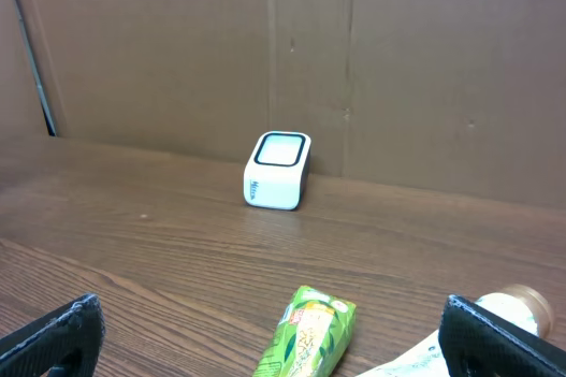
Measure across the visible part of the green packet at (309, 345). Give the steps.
True size ≈ 5.3 cm
Edges: (277, 329), (338, 360)
Size in the image = sqrt((338 - 277)^2 + (360 - 329)^2) = 68 px
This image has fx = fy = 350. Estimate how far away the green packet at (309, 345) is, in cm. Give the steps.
Distance = focal length * true size / size in the image = 350 * 5.3 / 68 = 27.3 cm
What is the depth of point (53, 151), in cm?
83.6
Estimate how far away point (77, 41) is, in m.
0.807
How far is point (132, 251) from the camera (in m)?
0.449
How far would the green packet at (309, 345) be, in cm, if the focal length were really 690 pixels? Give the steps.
Distance = focal length * true size / size in the image = 690 * 5.3 / 68 = 53.8 cm
